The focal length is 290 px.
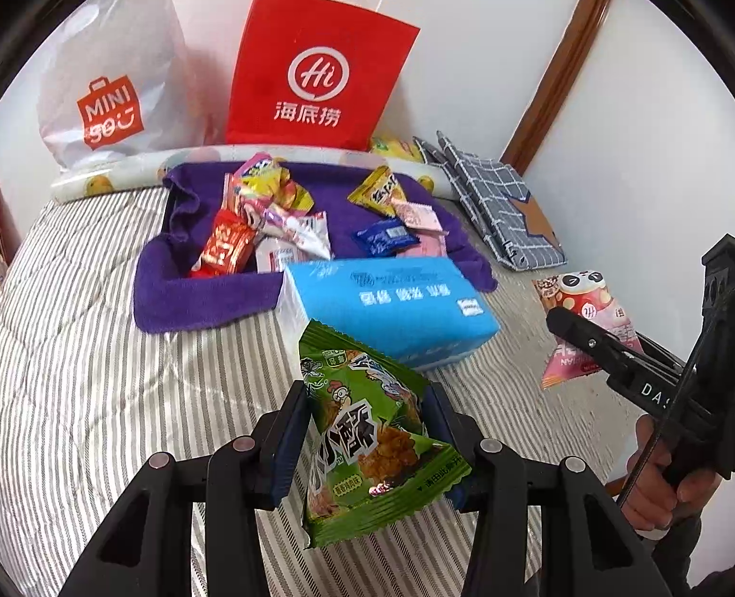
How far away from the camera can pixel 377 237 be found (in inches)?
12.12

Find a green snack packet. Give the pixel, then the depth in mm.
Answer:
(372, 438), 78 mm

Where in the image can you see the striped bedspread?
(76, 347)

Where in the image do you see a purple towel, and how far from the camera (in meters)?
[195, 299], 0.182 meters

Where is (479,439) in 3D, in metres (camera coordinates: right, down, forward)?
(0.034, 0.042, 0.077)

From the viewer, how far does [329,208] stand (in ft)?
1.166

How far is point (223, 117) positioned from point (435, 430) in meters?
0.531

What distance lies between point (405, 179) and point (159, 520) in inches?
18.27

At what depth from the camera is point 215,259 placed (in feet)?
0.709

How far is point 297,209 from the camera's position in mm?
295

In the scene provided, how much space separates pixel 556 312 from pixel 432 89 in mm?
562

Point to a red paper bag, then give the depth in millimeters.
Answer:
(314, 75), 313 millimeters

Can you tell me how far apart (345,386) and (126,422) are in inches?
6.38

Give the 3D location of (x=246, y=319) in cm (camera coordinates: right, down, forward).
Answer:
(-9.6, 1.6, 22.0)

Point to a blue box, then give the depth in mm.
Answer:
(391,304), 194 mm

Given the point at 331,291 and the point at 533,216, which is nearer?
the point at 331,291

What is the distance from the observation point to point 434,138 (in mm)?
596

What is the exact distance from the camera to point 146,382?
0.155 m

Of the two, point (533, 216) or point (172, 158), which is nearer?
point (172, 158)

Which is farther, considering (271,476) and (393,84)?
(393,84)

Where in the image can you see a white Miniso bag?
(109, 85)

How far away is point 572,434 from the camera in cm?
24.3

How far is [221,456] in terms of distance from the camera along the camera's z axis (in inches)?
2.58
